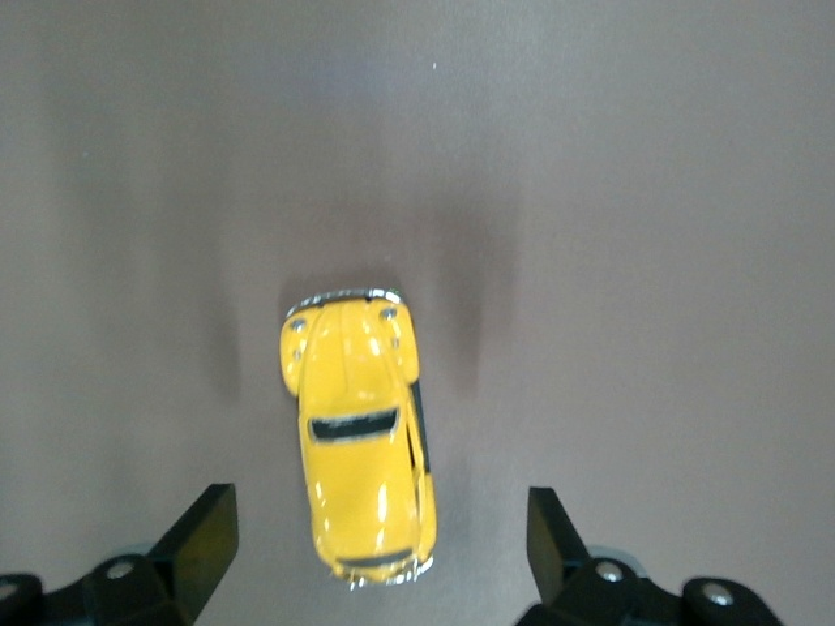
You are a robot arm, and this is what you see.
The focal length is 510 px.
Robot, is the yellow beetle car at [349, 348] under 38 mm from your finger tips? no
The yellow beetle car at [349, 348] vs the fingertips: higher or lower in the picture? higher
